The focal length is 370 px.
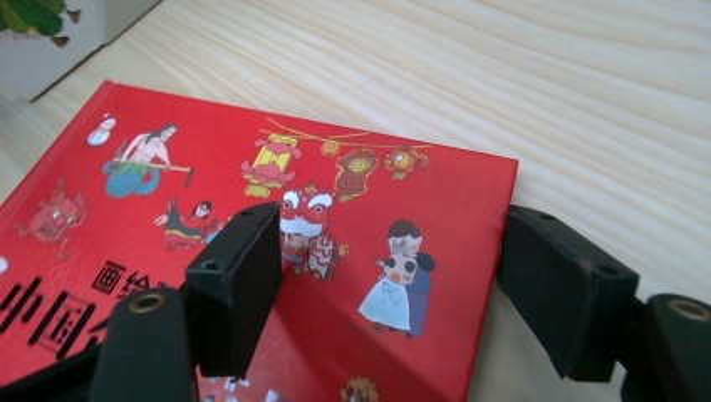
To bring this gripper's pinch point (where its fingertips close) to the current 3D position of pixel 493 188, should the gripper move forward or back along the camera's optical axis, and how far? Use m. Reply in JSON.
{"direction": "back", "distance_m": 0.019}

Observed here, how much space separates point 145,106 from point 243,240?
0.356 feet

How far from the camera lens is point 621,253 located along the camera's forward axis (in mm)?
104

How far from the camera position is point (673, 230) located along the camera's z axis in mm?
105

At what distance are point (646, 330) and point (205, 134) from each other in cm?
13.7

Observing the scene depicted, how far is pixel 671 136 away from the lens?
0.384 ft

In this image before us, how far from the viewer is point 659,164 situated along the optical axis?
0.373 ft

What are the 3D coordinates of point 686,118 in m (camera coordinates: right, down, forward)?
(0.109, -0.027, 0.119)

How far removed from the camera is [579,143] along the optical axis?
0.122 m

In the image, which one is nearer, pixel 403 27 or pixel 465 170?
pixel 465 170

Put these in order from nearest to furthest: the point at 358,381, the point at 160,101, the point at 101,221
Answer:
1. the point at 358,381
2. the point at 101,221
3. the point at 160,101

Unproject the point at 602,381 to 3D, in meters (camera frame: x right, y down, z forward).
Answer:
(0.045, 0.033, 0.065)

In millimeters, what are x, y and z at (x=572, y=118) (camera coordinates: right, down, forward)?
(76, -29, 126)

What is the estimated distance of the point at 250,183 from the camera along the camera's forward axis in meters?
0.122

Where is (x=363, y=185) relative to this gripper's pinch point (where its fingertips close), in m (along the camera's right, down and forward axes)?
(-0.006, -0.011, 0.002)

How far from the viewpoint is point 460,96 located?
0.139 m

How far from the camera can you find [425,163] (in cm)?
10.0

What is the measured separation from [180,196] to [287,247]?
0.054 m

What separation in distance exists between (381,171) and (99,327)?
8.5cm

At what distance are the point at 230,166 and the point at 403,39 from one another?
3.61 inches

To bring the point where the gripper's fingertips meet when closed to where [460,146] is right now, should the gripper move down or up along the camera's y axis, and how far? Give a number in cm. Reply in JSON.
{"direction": "up", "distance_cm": 2.6}

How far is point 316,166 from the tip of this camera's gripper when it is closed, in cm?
3.0

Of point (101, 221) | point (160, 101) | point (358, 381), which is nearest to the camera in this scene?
point (358, 381)

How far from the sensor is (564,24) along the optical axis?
14.6 centimetres

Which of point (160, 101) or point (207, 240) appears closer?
point (207, 240)

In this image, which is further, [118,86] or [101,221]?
[118,86]
